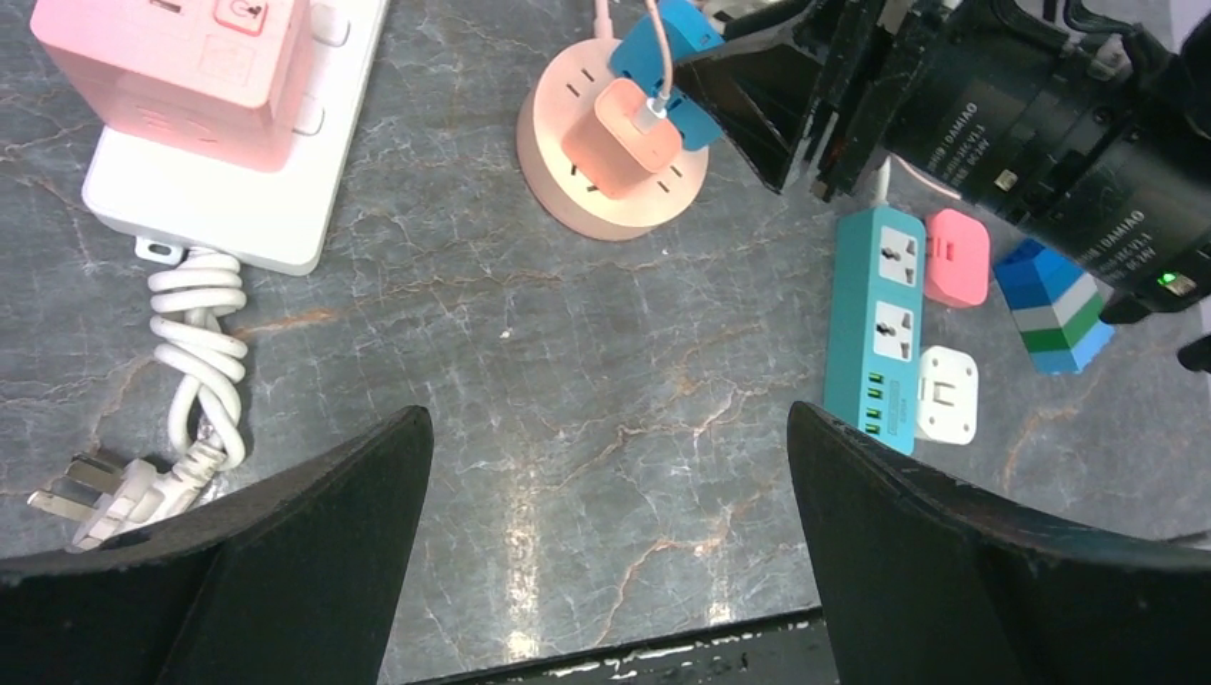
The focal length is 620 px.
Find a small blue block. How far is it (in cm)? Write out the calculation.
Pixel: (1070, 360)
Edge pixels: (1040, 371), (1112, 336)
Size in pixels = sqrt((1112 - 1040)^2 + (371 - 336)^2) = 80 px
Real size ≈ 6.4 cm
Distance = focal length * real size / size in pixels = 620 * 6.4 / 80 = 49.6 cm
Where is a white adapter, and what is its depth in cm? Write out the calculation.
Pixel: (947, 406)
Edge pixels: (945, 442), (951, 350)
Size in pixels = sqrt((951 - 945)^2 + (442 - 350)^2) = 92 px
Real size ≈ 6.4 cm
Distance = focal length * real size / size in pixels = 620 * 6.4 / 92 = 43.1 cm
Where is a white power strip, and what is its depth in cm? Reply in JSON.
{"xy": [170, 196], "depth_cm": 22.7}
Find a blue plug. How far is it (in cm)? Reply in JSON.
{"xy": [637, 63], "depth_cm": 29.3}
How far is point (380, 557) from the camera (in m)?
0.116
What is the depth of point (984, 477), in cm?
45.6
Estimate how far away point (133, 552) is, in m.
0.066
